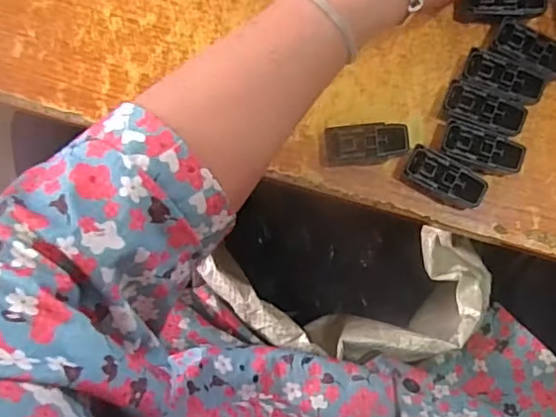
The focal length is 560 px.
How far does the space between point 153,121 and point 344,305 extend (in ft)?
1.143

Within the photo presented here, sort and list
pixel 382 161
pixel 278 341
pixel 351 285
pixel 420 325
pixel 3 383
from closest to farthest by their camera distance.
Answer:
pixel 3 383 → pixel 382 161 → pixel 278 341 → pixel 420 325 → pixel 351 285

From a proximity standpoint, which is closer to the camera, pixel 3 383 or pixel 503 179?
pixel 3 383

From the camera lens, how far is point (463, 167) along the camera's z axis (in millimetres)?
325

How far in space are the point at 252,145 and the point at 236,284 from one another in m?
0.171

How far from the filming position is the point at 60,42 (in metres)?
0.376

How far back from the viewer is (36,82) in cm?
37.4

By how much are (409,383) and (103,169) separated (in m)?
0.242

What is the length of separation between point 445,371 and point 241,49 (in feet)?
1.017

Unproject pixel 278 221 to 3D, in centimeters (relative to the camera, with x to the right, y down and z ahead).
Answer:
(0.3, 1.3, 58.3)

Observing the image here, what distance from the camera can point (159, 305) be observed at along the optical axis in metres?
0.277

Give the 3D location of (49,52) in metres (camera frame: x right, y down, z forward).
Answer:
(-0.141, -0.098, 0.376)

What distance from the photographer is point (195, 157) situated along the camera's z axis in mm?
261

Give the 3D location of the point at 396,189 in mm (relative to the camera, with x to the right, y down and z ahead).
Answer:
(76, -12, 346)

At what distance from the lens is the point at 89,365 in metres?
0.213

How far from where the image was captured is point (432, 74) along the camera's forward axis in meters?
0.350

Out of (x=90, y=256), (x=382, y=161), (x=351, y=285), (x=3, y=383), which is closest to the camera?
(x=3, y=383)

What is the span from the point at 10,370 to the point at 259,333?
0.824ft

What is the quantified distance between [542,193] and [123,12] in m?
0.290

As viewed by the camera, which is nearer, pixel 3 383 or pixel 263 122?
pixel 3 383

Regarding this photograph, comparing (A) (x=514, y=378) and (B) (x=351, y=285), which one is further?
(B) (x=351, y=285)

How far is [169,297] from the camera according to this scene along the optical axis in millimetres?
277

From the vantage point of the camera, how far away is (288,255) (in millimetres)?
566
